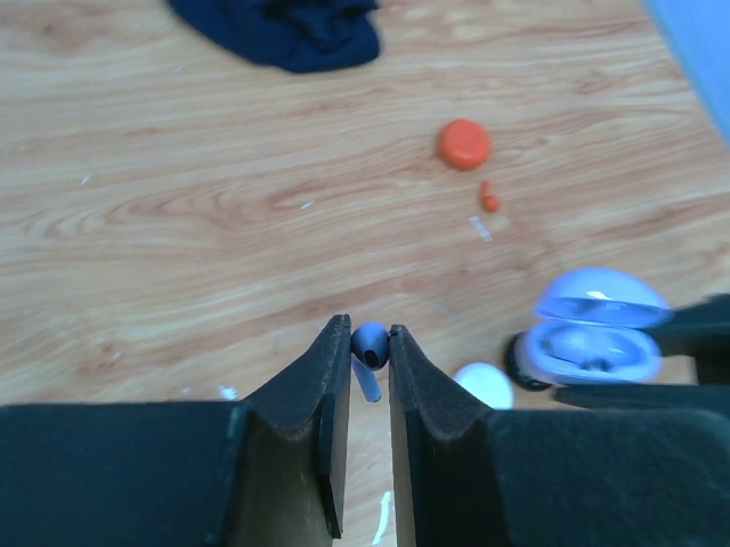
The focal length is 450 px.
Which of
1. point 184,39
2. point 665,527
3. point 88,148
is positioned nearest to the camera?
point 665,527

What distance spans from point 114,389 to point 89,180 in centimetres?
15.6

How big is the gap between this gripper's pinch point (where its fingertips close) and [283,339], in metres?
0.192

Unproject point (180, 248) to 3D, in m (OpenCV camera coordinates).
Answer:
(-0.142, -0.021, 0.330)

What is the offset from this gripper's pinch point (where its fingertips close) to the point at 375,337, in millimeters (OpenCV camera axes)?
(2, 0, -12)

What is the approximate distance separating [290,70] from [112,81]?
14.6 cm

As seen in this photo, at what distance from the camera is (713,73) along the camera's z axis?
2.015 feet

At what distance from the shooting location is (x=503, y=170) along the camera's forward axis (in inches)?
17.01

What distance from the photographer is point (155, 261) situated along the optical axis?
32.2 cm

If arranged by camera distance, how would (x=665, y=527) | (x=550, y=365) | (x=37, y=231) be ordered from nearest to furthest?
(x=665, y=527) → (x=550, y=365) → (x=37, y=231)

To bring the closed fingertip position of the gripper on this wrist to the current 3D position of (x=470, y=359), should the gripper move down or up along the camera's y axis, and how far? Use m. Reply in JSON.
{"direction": "down", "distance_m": 0.048}

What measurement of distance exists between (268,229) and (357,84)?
0.569ft

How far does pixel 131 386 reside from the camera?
0.293m

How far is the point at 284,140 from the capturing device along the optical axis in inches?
15.00

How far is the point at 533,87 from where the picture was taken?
0.480 meters

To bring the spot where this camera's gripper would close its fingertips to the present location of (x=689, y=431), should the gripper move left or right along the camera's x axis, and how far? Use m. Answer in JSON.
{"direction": "right", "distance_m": 0.024}

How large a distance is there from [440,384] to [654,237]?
1.514 ft

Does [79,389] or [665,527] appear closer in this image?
[665,527]

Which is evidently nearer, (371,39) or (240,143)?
(240,143)

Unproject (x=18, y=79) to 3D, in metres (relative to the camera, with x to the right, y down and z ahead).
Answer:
(-0.272, -0.153, 0.339)

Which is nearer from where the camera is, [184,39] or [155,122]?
[155,122]

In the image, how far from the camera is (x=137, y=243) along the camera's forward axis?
32.3cm

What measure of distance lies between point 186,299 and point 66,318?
76mm

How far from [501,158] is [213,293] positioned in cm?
29.6

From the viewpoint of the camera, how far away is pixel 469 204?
40.9 centimetres

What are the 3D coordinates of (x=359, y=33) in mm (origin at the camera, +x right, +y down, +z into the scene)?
(-11, -227, 412)

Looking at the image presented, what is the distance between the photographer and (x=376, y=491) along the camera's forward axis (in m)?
0.311
